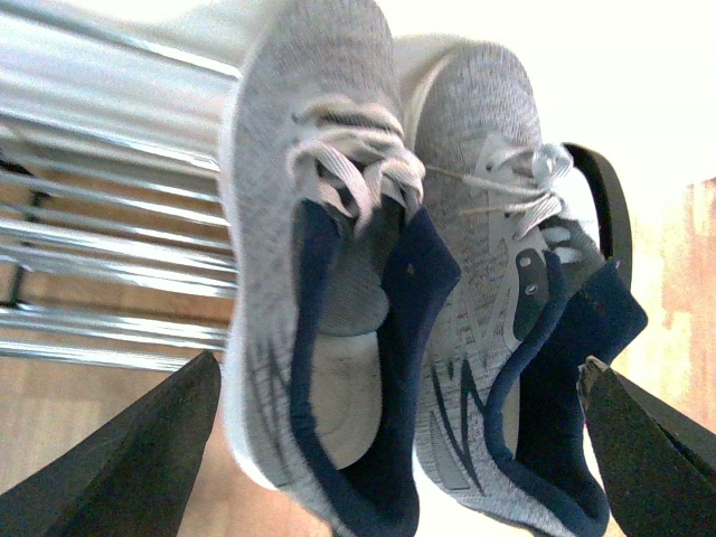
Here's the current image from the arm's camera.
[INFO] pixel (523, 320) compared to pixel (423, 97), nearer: Pixel (523, 320)
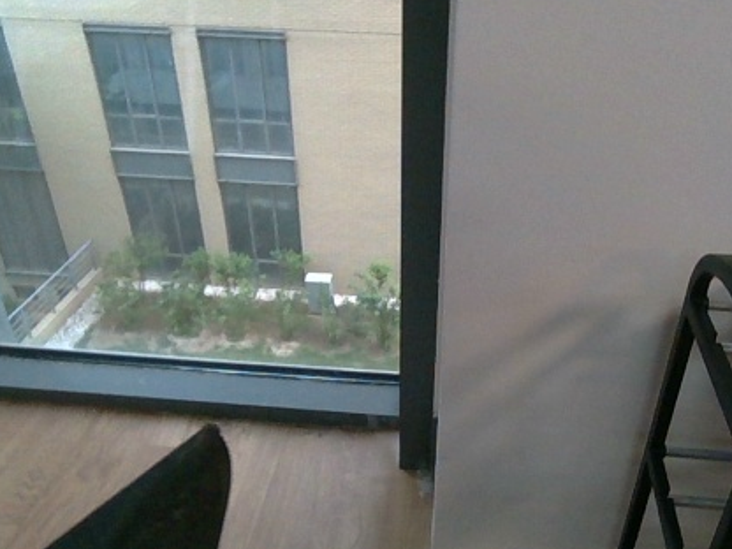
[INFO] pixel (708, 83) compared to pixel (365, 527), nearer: Pixel (708, 83)
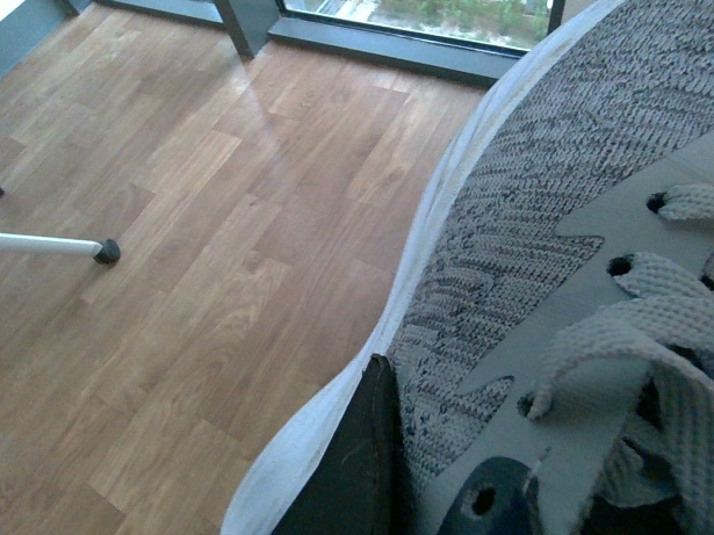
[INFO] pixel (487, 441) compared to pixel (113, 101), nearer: Pixel (487, 441)
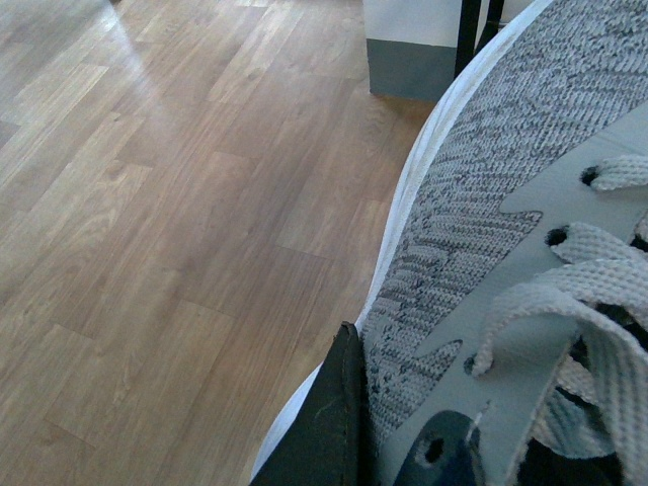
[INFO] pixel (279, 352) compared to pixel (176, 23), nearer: Pixel (279, 352)
